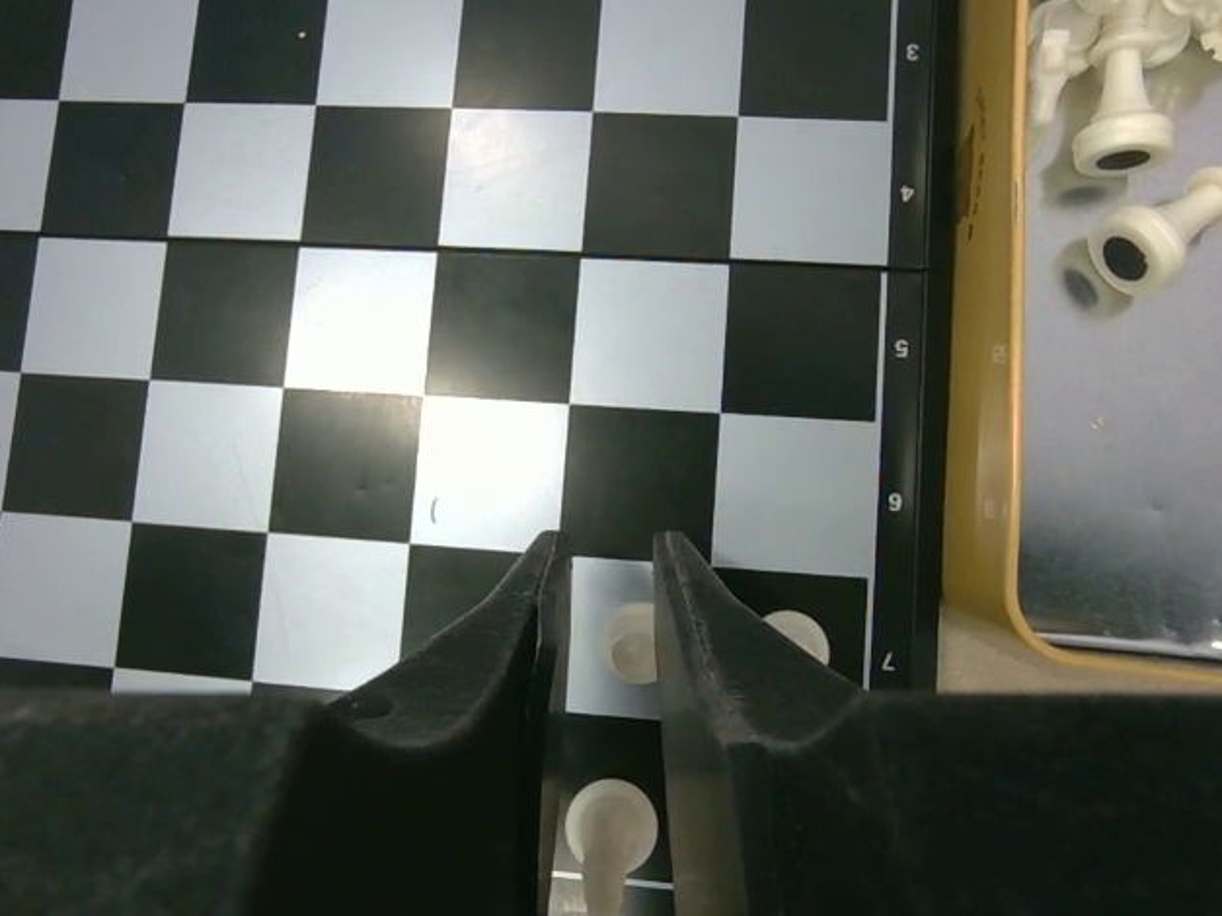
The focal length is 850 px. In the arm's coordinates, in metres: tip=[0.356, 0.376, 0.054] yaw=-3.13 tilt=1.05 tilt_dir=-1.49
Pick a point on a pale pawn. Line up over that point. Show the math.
Pale pawn: pixel (630, 644)
Where the gripper would land: (625, 553)
Gap right in the image ≈ 0.001 m
Gap up in the image ≈ -0.018 m
Image right, in the arm's axes = (cos(yaw), sin(yaw)) = (cos(-3.13), sin(-3.13)) = (-1.000, -0.012)
Image up, in the arm's axes = (-sin(yaw), cos(yaw)) = (0.012, -1.000)
Move = gap right · image right + gap up · image up = 0.001 · (-1.000, -0.012) + (-0.018) · (0.012, -1.000) = (-0.001, 0.018) m
Target = tip + move = (0.356, 0.376) + (-0.001, 0.018) = (0.355, 0.394) m
Distance to move = √((-0.001)² + 0.018²) = 0.018 m
Lined up to begin with (within 0.02 m)? 0.018 < 0.02, so yes
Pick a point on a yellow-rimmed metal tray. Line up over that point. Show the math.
Yellow-rimmed metal tray: pixel (1221, 468)
Where the gripper would land: (625, 553)
Gap right in the image ≈ 0.124 m
Gap up in the image ≈ 0.019 m
Image right, in the arm's axes = (cos(yaw), sin(yaw)) = (cos(-3.13), sin(-3.13)) = (-1.000, -0.012)
Image up, in the arm's axes = (-sin(yaw), cos(yaw)) = (0.012, -1.000)
Move = gap right · image right + gap up · image up = 0.124 · (-1.000, -0.012) + 0.019 · (0.012, -1.000) = (-0.124, -0.020) m
Target = tip + move = (0.356, 0.376) + (-0.124, -0.020) = (0.232, 0.356) m
Distance to move = √((-0.124)² + (-0.020)²) = 0.126 m
Lined up to begin with (within 0.02 m)? 0.126 ≥ 0.02, so no
